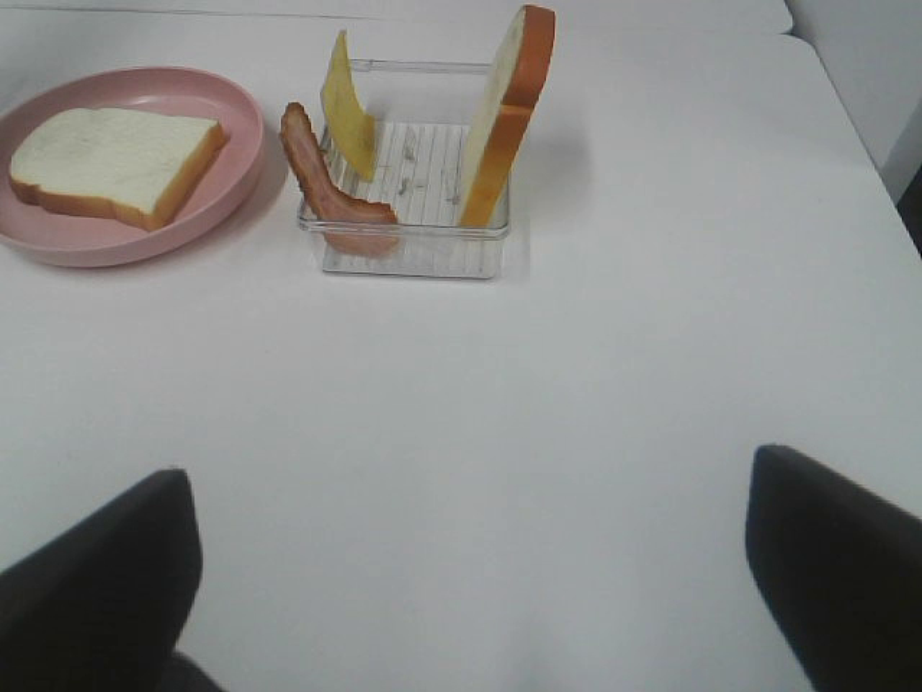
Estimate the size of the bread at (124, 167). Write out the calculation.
Actual span ~ 13.1 cm
Opposite edges: (12, 154), (200, 177)
Span in pixels = sqrt((200 - 12)**2 + (177 - 154)**2) = 189 px
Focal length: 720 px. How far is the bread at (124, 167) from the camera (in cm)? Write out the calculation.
Distance from the camera = focal length * actual span / span in pixels = 720 * 13.1 / 189 = 49.9 cm
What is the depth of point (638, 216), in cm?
52.0
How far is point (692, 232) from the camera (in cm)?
50.9
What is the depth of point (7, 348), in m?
0.440
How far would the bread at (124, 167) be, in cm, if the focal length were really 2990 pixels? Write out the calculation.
Distance from the camera = focal length * actual span / span in pixels = 2990 * 13.1 / 189 = 207.2 cm
